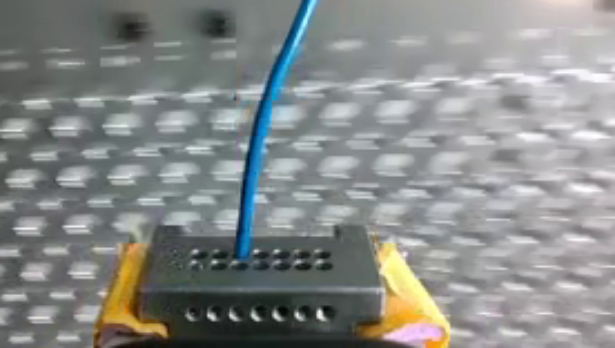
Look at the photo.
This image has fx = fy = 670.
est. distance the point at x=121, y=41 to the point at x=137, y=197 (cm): 6.0
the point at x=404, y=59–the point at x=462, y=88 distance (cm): 2.3
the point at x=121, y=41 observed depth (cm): 23.4
